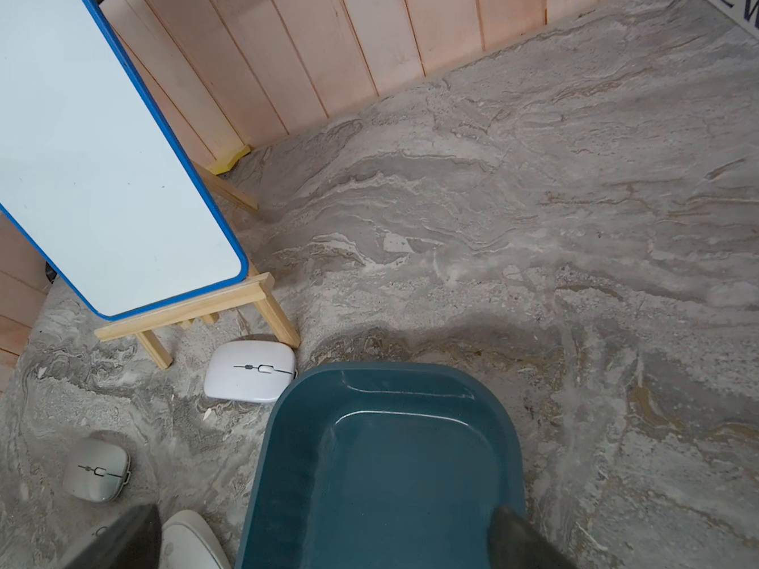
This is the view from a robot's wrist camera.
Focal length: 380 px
From the fingertips, the distance to the wooden easel comes to 28.8 centimeters.
